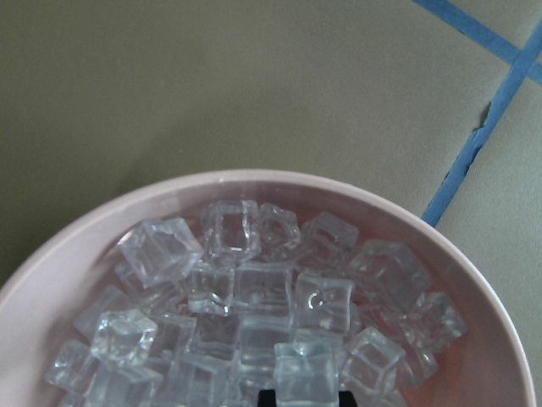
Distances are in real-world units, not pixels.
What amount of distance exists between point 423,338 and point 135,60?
0.651 feet

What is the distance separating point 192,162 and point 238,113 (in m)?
0.037

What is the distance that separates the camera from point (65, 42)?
20.9 centimetres

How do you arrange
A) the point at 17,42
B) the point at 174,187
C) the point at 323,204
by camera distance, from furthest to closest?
the point at 17,42 > the point at 323,204 > the point at 174,187

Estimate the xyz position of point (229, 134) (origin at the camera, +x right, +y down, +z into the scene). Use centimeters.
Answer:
(-2.3, -3.8, 21.8)

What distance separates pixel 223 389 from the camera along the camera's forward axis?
168mm

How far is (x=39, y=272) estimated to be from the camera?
12.6 centimetres

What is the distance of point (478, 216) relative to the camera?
23.0cm

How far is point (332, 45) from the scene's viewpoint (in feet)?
0.707

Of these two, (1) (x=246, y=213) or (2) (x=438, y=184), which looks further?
(2) (x=438, y=184)

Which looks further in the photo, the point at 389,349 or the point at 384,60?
the point at 384,60

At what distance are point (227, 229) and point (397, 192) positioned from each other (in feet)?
0.359

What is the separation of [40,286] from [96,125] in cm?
10.8

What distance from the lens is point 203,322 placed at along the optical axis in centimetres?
16.8

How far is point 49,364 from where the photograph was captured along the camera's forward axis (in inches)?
6.62

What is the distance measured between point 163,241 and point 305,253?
0.061 meters

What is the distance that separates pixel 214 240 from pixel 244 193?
2.5 centimetres

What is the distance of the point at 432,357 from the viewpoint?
173mm

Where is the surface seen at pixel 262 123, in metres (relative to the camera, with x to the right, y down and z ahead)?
(-0.005, -0.044, 0.218)

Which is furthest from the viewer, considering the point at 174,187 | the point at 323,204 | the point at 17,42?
the point at 17,42

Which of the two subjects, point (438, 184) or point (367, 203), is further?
point (438, 184)

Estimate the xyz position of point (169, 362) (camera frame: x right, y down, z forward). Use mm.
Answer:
(-44, 69, 168)

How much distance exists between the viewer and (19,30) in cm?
20.7
